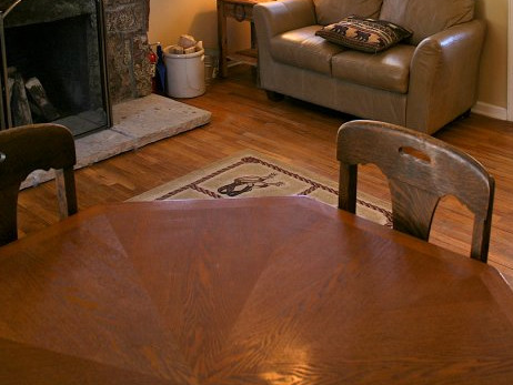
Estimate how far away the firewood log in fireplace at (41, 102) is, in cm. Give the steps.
Edge pixels: (26, 79), (49, 122)
True size ≈ 28.7 cm
Apparent size = √((49 − 26)² + (122 − 79)²) = 49 px
Focal length ≈ 800 px
Distance from the camera = focal length × true size ÷ apparent size = 800 × 28.7 ÷ 49 = 468.6 cm
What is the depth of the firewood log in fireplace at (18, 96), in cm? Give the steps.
Edge pixels: (11, 66), (22, 125)
True size ≈ 33.9 cm
Apparent size = √((22 − 11)² + (125 − 66)²) = 60 px
Distance from the camera = focal length × true size ÷ apparent size = 800 × 33.9 ÷ 60 = 452.0 cm
